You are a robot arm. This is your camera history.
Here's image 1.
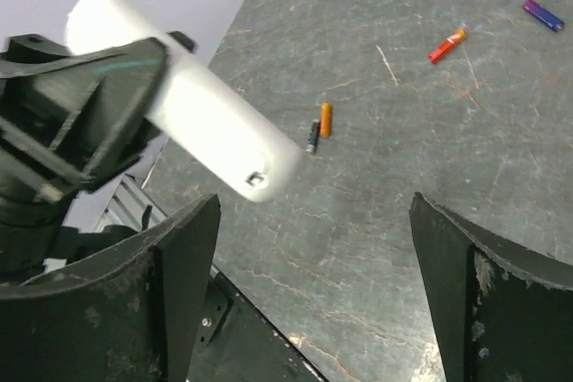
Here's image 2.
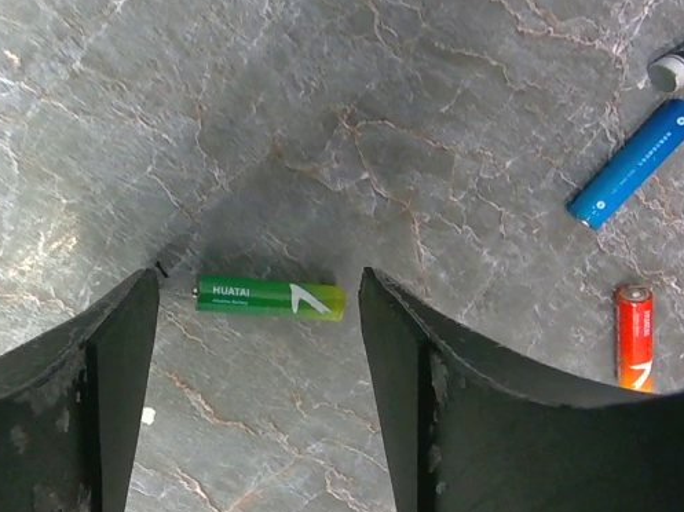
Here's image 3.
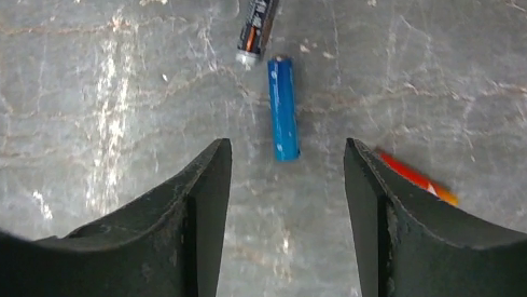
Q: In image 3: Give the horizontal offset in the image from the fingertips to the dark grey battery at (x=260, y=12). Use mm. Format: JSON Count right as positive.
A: {"right_mm": -10}
